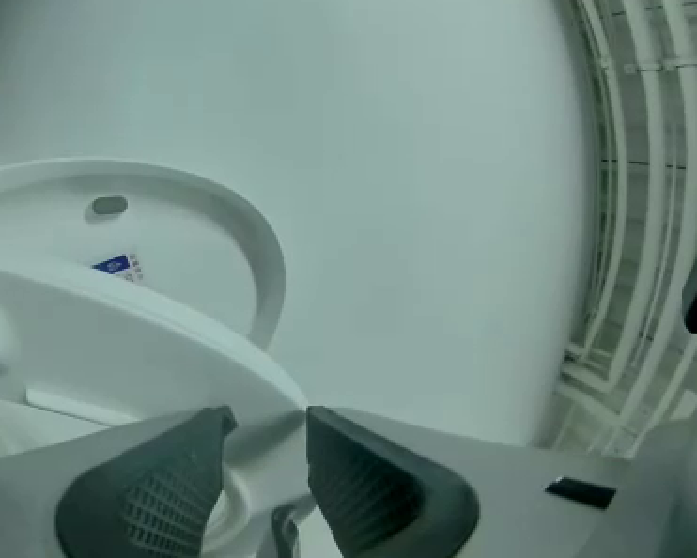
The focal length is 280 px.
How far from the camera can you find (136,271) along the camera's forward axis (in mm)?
279

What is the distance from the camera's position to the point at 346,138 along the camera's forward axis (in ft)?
1.418

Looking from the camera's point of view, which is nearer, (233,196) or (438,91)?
(233,196)

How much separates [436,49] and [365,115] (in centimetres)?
26.3

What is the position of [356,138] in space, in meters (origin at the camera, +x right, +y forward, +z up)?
(0.021, 0.442, 0.228)

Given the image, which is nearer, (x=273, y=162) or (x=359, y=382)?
(x=273, y=162)

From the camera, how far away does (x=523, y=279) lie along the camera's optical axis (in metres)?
0.947

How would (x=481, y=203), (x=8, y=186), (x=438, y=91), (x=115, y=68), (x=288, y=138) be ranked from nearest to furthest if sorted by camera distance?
(x=8, y=186), (x=115, y=68), (x=288, y=138), (x=438, y=91), (x=481, y=203)

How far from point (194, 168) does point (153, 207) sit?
0.074 meters

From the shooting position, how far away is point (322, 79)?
15.10 inches

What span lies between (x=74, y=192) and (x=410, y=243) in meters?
0.554

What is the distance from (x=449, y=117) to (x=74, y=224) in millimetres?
684

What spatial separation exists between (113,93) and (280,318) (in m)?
0.402

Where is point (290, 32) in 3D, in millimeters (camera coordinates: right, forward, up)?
(-62, 336, 367)

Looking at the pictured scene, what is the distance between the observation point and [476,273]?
75.4 cm

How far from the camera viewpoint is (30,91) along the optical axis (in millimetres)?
153

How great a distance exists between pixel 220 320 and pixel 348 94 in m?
0.409

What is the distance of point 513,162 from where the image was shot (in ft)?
2.476

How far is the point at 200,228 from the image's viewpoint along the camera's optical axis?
12.98 inches

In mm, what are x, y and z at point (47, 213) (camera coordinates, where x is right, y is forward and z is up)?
(-315, 188, 72)

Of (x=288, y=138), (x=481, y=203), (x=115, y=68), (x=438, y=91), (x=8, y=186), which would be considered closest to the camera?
(x=8, y=186)

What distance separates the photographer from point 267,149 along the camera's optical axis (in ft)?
1.188
